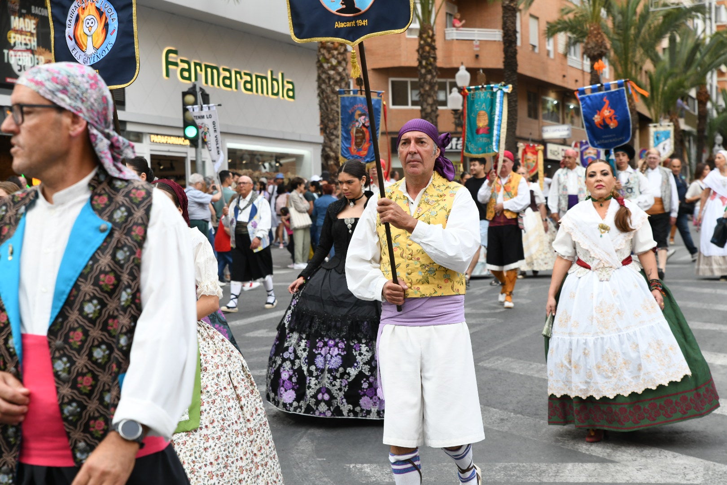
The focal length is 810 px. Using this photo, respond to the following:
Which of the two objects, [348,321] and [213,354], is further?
[348,321]

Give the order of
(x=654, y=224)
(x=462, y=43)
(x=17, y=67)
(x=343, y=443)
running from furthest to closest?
(x=462, y=43) > (x=17, y=67) > (x=654, y=224) > (x=343, y=443)

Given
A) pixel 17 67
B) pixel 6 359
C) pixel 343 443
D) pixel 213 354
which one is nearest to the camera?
pixel 6 359

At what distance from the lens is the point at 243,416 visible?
3.96 m

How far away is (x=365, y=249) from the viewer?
413 cm

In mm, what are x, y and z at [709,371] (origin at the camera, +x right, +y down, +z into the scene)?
(2279, 849, 5355)

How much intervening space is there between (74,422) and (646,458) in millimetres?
3903

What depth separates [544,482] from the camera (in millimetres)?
4527

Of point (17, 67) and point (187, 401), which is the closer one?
point (187, 401)

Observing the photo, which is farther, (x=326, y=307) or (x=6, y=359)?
(x=326, y=307)

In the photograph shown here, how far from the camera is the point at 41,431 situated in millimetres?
2016

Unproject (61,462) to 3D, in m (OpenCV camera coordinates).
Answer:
(-0.75, 0.55, 2.02)

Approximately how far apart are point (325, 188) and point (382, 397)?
38.5ft

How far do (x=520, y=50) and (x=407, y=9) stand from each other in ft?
113

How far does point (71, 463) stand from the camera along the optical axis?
6.63 ft

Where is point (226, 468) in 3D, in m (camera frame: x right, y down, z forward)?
(-0.63, 1.04, 3.75)

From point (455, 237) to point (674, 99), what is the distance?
45.2 metres

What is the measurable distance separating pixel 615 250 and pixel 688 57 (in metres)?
43.5

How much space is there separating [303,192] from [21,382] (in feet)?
55.9

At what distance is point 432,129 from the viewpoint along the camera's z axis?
4.10 metres

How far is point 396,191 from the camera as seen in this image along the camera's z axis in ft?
13.6

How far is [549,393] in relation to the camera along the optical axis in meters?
5.42

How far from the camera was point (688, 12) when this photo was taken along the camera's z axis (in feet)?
115
